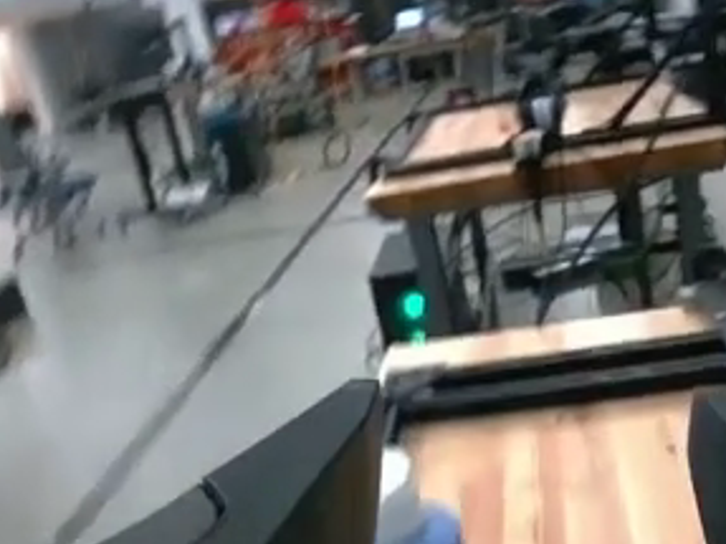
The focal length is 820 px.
The spot at <274, 49> has a depth from the camera of 595 centimeters.
The estimated distance from the spot at <393, 89> to the spot at <274, 49> is 88 centimeters.
From the lens, the spot at <707, 423> is about 9 centimeters away.
The depth of the spot at <441, 436> is 72 centimeters.
Between the spot at <13, 292> and the spot at <653, 44>, the distance is 348 centimeters.
